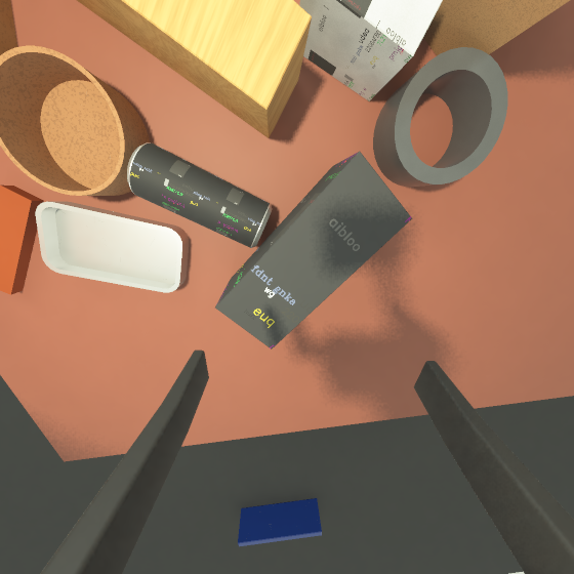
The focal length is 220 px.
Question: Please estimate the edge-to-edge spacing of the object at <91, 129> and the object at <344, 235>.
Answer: approx. 143mm

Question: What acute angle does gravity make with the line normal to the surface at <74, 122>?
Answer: approx. 0 degrees

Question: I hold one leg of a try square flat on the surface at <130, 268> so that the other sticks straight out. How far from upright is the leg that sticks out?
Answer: approx. 0 degrees

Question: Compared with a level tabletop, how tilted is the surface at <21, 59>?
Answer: approx. 89 degrees

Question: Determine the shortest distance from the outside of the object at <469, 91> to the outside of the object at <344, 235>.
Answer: approx. 36mm

